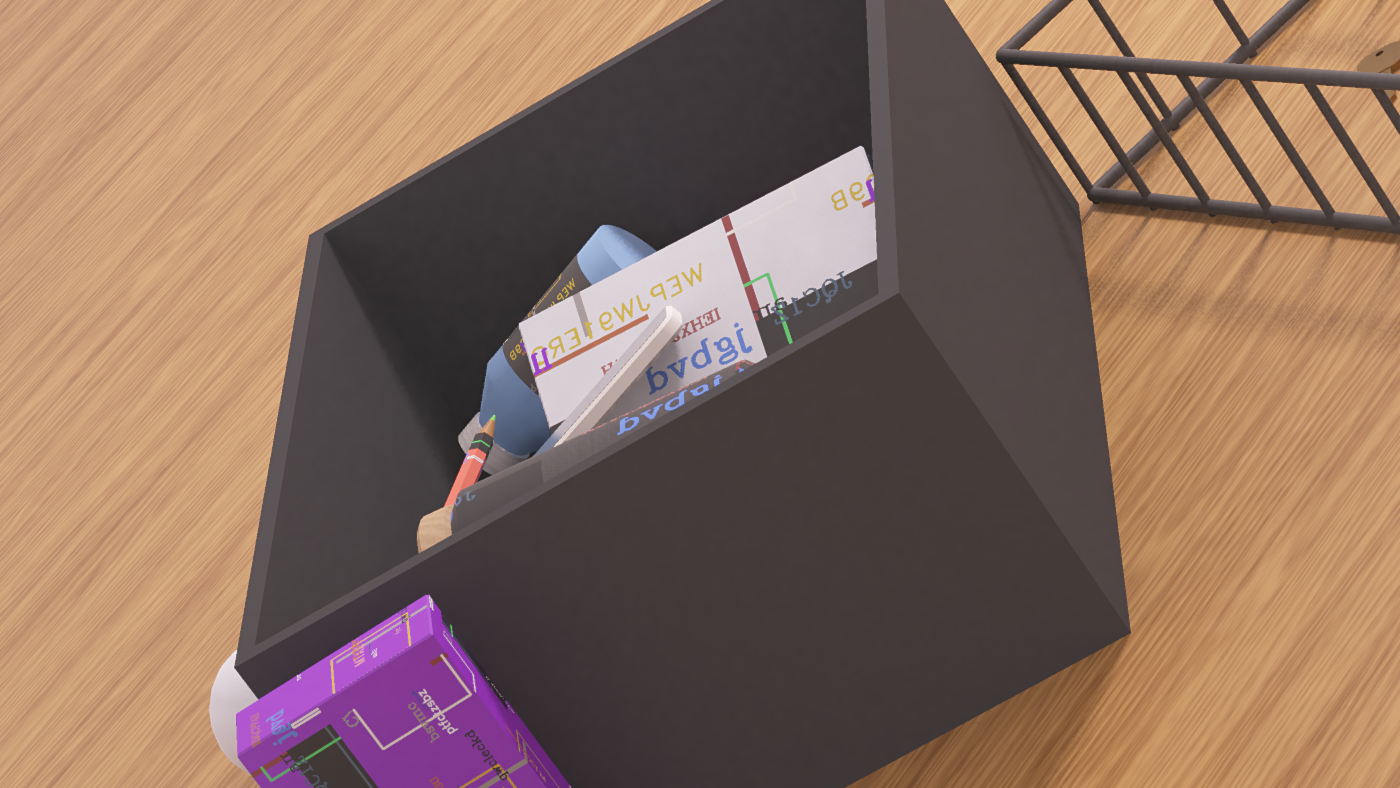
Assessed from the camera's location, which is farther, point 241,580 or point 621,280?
point 241,580

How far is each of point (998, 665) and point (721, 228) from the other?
26.1 cm

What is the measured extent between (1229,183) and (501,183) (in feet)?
1.063

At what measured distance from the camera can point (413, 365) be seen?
2544 mm

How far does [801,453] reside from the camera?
213.1 cm

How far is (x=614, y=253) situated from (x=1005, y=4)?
38.0 centimetres

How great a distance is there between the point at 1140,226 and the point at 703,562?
0.391 m

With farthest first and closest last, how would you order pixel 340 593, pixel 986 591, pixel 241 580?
pixel 241 580 → pixel 340 593 → pixel 986 591

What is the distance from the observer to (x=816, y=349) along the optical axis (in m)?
2.112

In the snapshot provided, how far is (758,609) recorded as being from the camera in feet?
7.090

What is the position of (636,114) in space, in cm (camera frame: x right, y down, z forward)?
(-2.8, -12.3, 249.6)

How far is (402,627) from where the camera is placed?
2.116 metres

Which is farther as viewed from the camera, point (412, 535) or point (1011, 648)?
point (412, 535)

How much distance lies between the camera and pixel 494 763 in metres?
2.118

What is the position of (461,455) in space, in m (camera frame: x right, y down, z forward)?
(-0.107, 0.028, 2.540)

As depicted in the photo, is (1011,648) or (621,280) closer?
(1011,648)

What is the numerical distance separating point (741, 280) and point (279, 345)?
0.690 metres

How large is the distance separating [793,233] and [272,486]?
0.237 meters

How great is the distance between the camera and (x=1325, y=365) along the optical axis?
2254 mm

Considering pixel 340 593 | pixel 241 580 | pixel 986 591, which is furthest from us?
pixel 241 580

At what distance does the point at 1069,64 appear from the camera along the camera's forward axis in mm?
2428

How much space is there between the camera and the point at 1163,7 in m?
2.651

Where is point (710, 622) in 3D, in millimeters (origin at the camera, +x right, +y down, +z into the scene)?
(4, 87, 2164)
